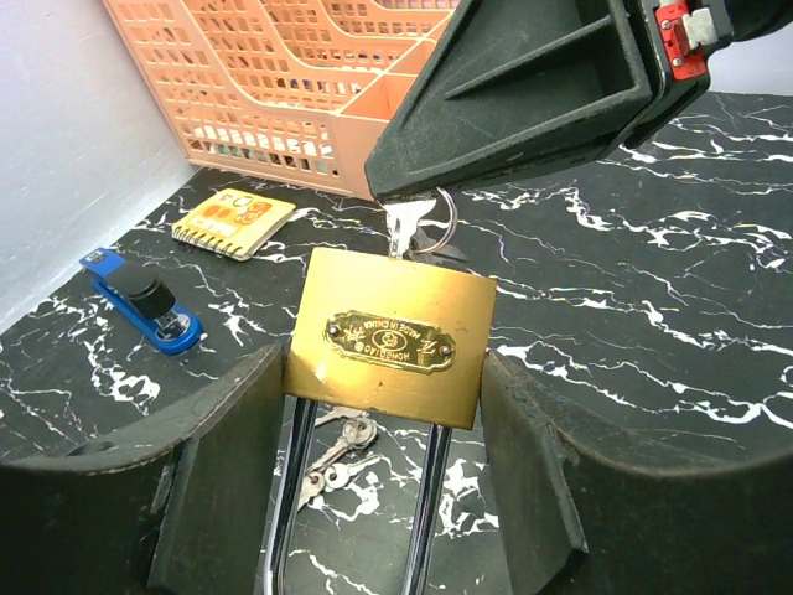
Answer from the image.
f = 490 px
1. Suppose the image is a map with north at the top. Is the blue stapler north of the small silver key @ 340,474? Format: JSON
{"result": "yes"}
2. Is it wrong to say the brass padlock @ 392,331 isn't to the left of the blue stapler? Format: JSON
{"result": "no"}
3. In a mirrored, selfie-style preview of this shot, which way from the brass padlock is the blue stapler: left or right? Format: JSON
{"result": "right"}
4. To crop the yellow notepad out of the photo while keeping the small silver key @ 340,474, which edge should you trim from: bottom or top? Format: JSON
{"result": "top"}
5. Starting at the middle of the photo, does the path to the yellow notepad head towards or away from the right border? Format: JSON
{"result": "away from"}
